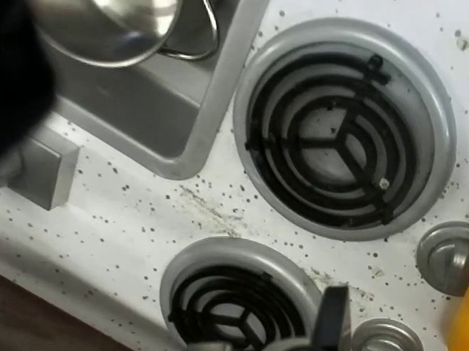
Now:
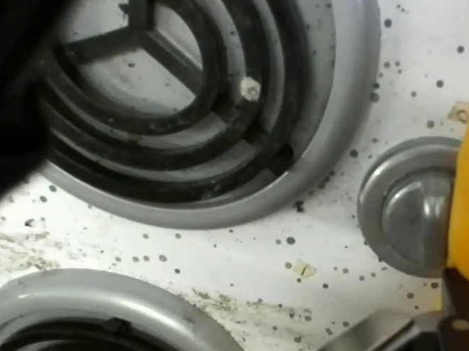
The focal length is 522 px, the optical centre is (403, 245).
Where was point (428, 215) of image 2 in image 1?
[455, 263]
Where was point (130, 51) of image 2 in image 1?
[328, 148]
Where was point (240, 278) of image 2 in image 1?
[340, 268]
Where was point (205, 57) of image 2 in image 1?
[367, 163]
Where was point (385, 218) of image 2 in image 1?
[431, 257]
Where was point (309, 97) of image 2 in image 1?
[410, 190]
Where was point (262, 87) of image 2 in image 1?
[390, 184]
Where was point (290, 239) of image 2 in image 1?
[375, 254]
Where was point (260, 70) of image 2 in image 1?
[391, 176]
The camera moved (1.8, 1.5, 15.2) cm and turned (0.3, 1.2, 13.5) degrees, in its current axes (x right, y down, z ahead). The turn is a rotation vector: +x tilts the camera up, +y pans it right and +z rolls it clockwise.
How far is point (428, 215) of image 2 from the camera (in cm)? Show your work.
Same point in image 1: (455, 263)
Lens distortion: small
Corrected for the turn = (455, 263) rotated by (-0.3, -1.2, -13.5) degrees = (447, 254)
Parallax in y = 254 - 215 = 39 px
Pixels from centre = 254 - 245 = 9 px
Depth = (focal length * move down - pixels from centre * move ahead) / parallax = (522 * 1.5 - 9 * 15.2) / 39 = (783 - 136.8) / 39 = 646.2 / 39 = 16.6 cm
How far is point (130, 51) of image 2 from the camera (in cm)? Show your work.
Same point in image 1: (328, 148)
Lens distortion: small
Corrected for the turn = (328, 148) rotated by (-0.3, -1.2, -13.5) degrees = (297, 172)
Parallax in x = 297 - 130 = 167 px
Pixels from centre = 297 - 403 = -106 px
Depth = (focal length * move right - pixels from centre * move ahead) / parallax = (522 * 1.8 - (-106) * 15.2) / 167 = (939.6 - (-1611.2)) / 167 = 2550.8 / 167 = 15.3 cm
